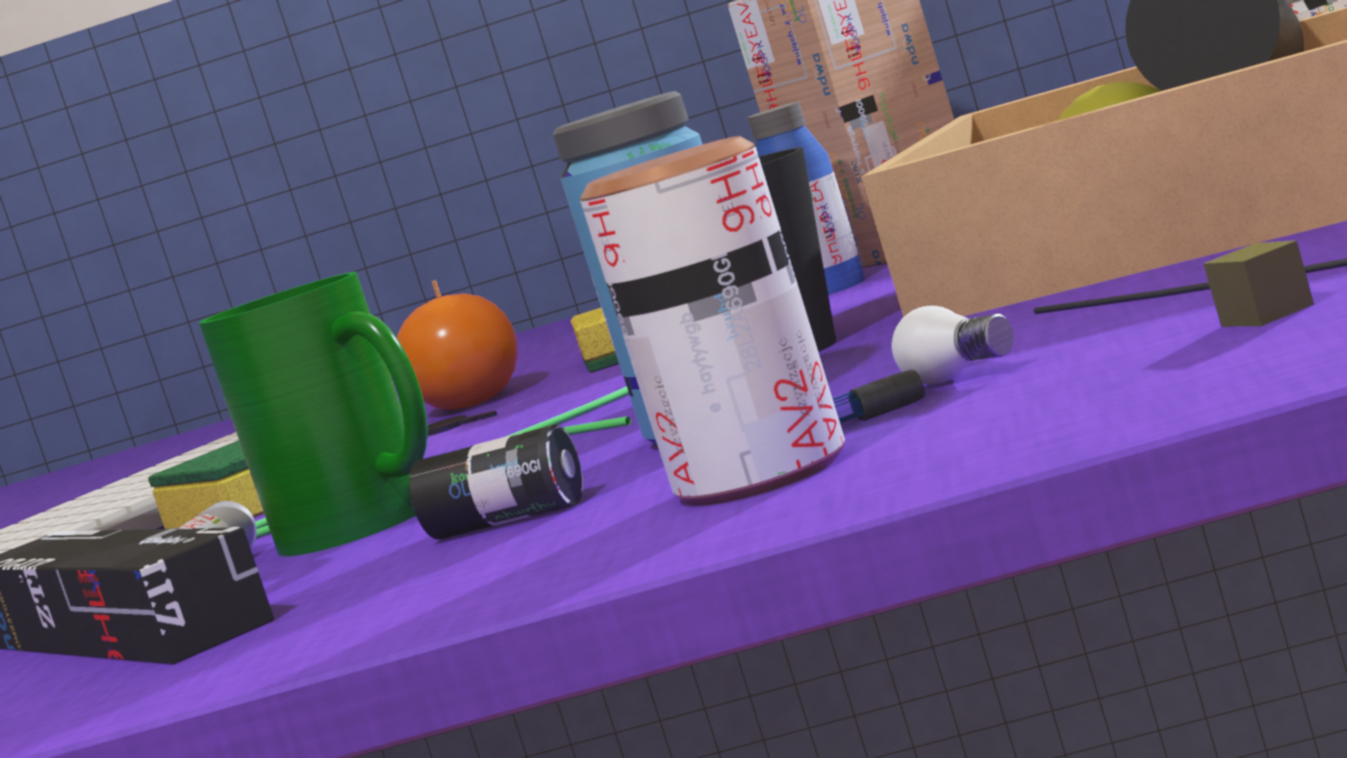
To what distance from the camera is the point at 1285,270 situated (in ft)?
2.95

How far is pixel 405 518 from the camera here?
1.05m

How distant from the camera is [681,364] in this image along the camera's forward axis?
869 mm

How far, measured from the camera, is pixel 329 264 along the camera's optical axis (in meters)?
1.68

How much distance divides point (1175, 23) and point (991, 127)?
165 mm

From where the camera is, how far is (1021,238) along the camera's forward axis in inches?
44.04

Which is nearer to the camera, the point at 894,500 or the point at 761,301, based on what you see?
the point at 894,500

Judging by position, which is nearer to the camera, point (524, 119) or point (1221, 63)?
point (1221, 63)

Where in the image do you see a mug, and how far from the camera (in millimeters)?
(1207,37), 1154 millimeters

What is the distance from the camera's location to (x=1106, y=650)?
1.67m

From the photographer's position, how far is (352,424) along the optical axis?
1043 mm

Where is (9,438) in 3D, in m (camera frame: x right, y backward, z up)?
(-0.466, -1.724, -0.041)

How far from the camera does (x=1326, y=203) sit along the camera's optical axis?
42.09 inches

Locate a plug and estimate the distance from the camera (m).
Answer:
(879, 396), 0.949 m

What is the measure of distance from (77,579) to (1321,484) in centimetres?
47.2

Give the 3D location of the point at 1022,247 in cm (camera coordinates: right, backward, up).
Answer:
(15.9, -111.9, 6.0)

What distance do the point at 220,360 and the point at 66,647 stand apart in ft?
0.46

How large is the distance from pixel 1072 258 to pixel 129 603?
1.486ft

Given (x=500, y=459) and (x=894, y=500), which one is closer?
(x=894, y=500)
